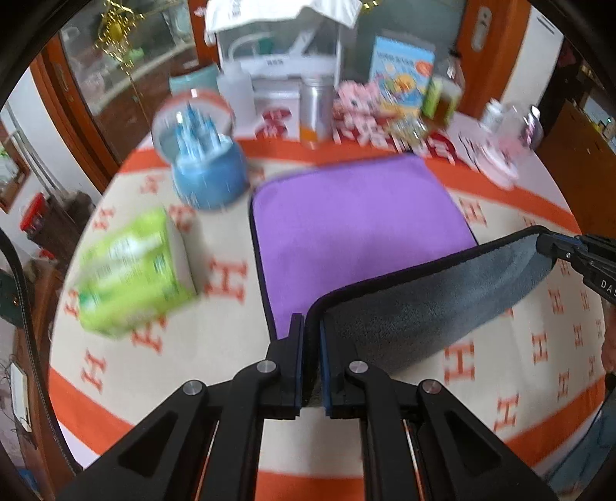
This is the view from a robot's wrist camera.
> quick check: the surface at x=171, y=105 or the surface at x=394, y=172 closer to cam?
surface at x=171, y=105
> I want to know how far the surface at x=394, y=172 is from the surface at x=120, y=266. Report lengths in cm. A rough figure will do. Leave out the unit.
37
> If I drew a straight line from the surface at x=182, y=148 to the surface at x=171, y=105, how long would it be (cm)? A rough figure will do. Leave out the unit.
5
